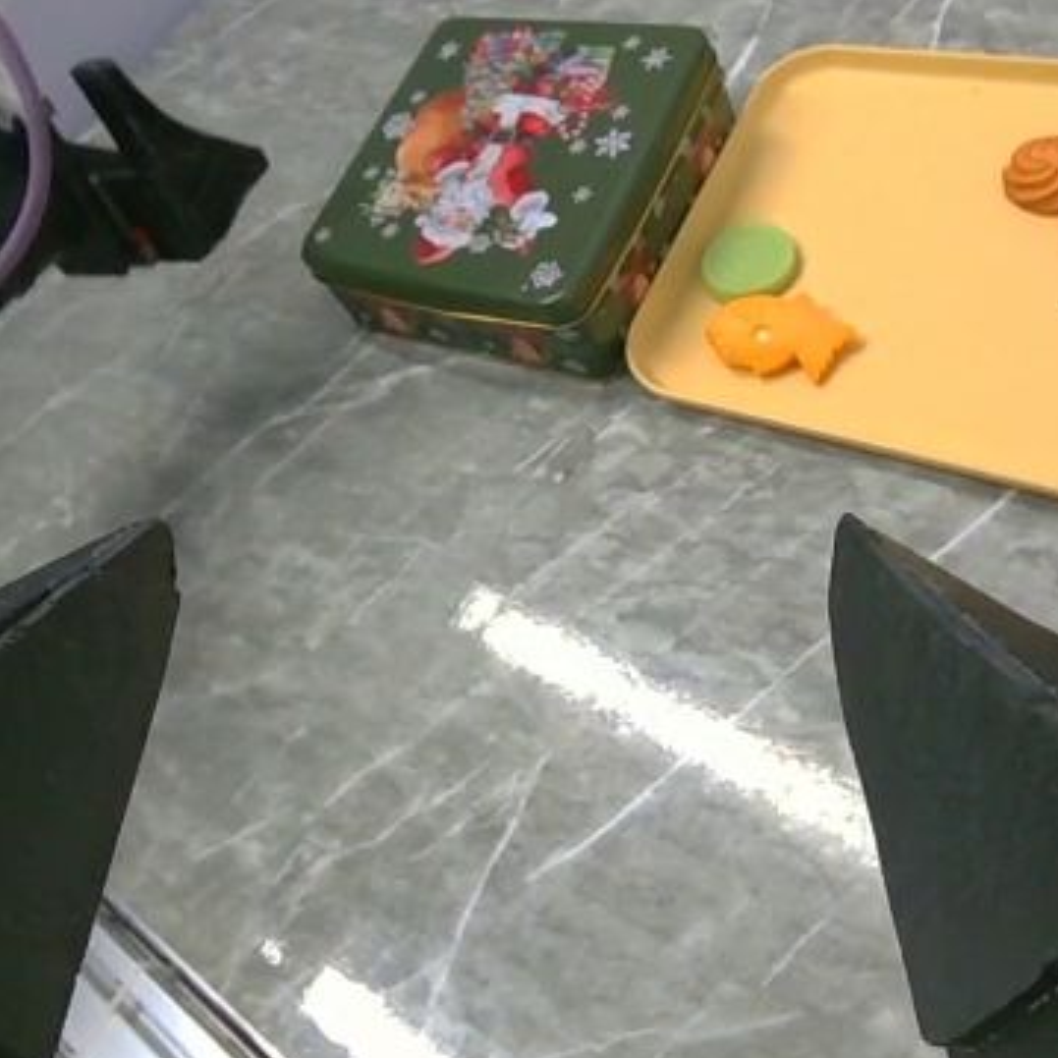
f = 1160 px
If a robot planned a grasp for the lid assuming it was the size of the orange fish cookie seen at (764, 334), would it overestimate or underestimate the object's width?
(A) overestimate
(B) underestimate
(B) underestimate
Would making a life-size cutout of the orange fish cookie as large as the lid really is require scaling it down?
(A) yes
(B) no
(B) no
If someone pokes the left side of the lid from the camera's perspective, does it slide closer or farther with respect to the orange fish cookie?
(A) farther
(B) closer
(B) closer
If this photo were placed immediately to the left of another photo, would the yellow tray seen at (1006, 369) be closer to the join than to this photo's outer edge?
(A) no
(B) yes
(B) yes
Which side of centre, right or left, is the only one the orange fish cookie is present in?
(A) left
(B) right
(B) right
